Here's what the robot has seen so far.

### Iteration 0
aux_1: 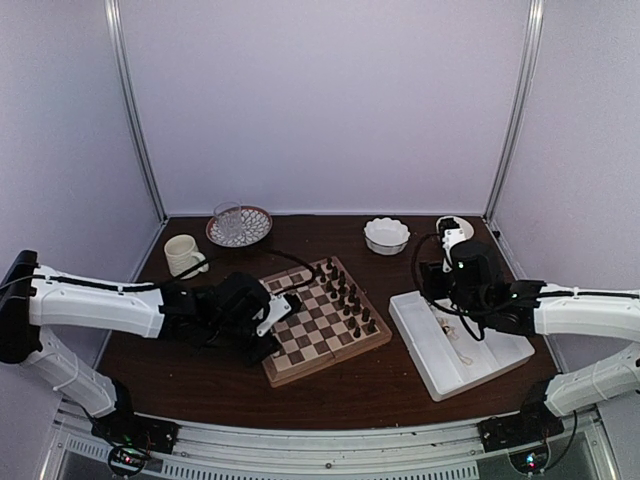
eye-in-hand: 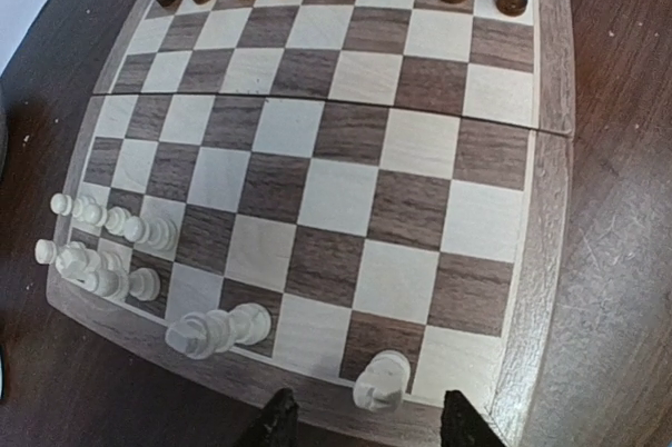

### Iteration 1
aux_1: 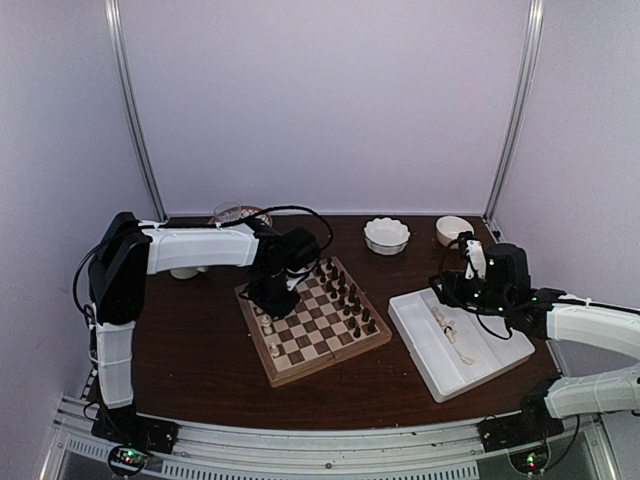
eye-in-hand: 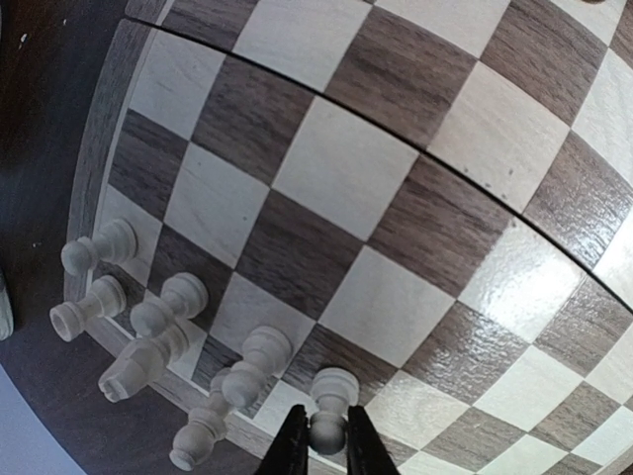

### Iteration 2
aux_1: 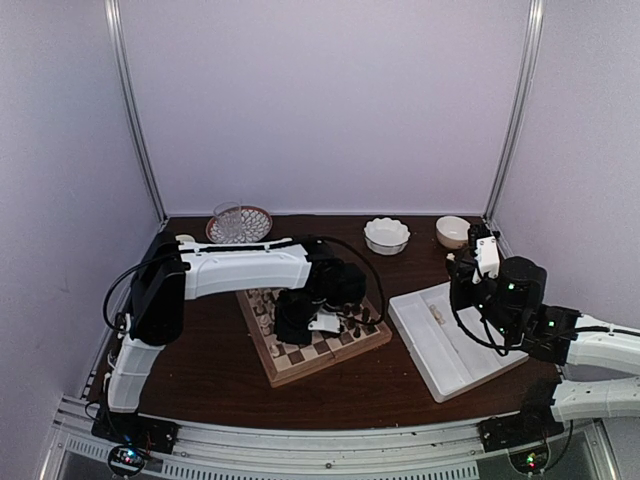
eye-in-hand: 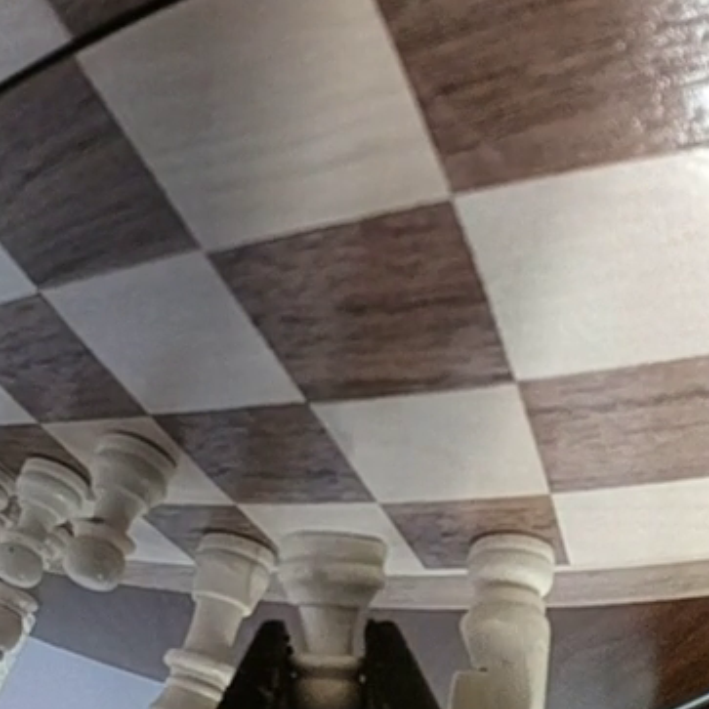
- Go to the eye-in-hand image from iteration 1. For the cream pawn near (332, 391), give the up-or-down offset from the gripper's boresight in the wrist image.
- Up: 0.2 inches
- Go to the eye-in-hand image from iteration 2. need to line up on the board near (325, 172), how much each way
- Left: 0.0 inches and up: 2.8 inches
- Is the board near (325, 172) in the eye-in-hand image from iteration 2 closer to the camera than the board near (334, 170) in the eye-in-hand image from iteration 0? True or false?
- True
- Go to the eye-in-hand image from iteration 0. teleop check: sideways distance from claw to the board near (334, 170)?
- Left: 0.6 inches
